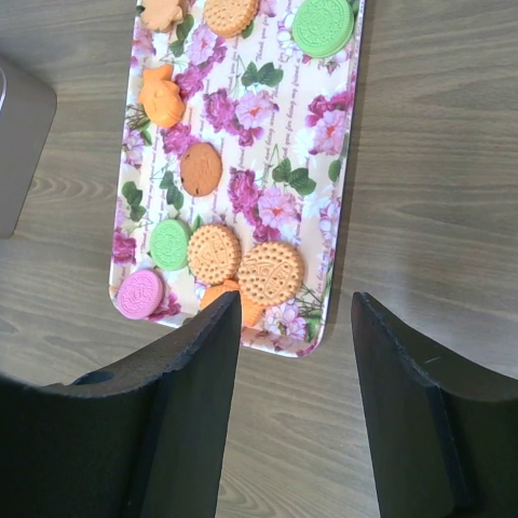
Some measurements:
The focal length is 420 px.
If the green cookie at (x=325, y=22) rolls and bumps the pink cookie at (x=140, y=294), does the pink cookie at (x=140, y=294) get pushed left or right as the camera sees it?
left
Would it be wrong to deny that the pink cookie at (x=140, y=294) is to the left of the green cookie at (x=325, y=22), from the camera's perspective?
yes
